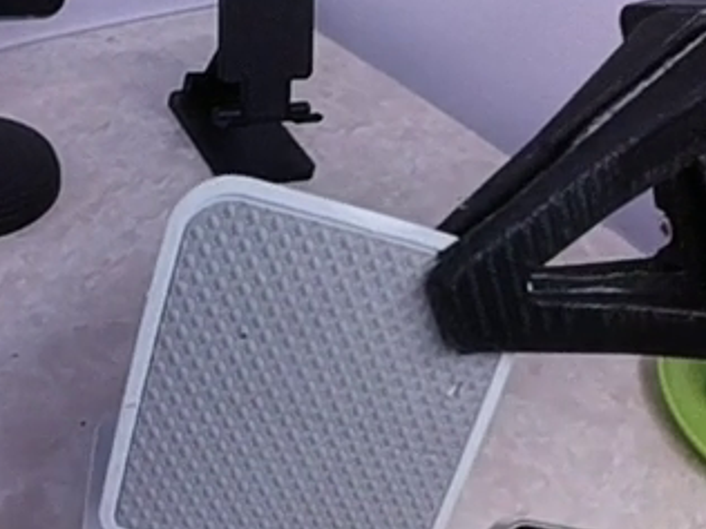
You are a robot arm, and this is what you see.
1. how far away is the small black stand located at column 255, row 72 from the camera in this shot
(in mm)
498 mm
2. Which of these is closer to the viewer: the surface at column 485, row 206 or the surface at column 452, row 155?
The surface at column 485, row 206
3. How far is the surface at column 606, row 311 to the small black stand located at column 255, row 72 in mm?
405 mm
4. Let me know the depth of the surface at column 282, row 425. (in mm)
131 mm
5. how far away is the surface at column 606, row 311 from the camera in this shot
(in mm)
129 mm
